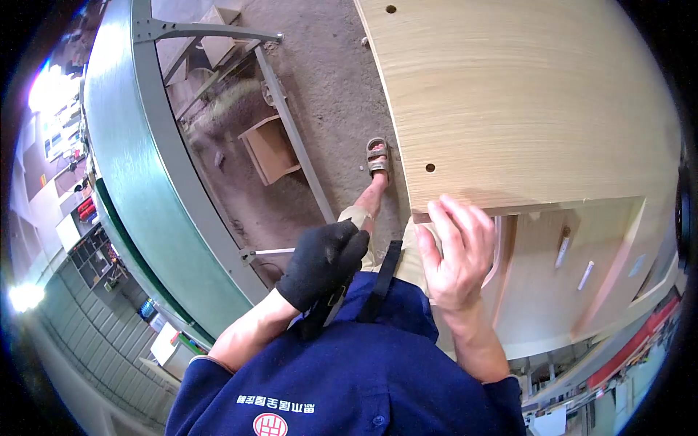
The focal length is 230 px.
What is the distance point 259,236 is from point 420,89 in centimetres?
179.6

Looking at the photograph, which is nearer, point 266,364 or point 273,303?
point 266,364

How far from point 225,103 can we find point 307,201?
88.7cm

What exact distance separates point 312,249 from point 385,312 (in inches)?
8.90

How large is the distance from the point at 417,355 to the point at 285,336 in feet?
0.597

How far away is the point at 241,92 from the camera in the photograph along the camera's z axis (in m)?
1.100

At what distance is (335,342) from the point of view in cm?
27.1

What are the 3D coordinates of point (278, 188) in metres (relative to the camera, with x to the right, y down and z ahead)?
(-0.501, -0.200, 1.469)

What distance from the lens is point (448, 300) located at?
0.231m

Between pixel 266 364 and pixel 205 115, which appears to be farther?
pixel 205 115

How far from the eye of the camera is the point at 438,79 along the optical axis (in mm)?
187

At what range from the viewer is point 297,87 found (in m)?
1.029

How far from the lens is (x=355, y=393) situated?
17.6 cm

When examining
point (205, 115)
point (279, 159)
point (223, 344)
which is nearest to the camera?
point (223, 344)

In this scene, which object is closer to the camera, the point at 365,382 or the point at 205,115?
the point at 365,382

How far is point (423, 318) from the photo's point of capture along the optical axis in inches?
15.91

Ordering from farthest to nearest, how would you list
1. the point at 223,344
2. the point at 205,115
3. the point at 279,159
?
the point at 205,115 → the point at 279,159 → the point at 223,344

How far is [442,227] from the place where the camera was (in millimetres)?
220

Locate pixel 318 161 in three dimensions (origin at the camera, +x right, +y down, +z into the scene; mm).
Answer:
(-194, -328, 1275)

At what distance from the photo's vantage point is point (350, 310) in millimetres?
401

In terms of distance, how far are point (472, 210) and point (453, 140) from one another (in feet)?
0.266

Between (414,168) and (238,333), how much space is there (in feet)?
1.051

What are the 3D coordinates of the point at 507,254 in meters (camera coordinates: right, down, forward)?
(0.282, 0.067, 0.331)
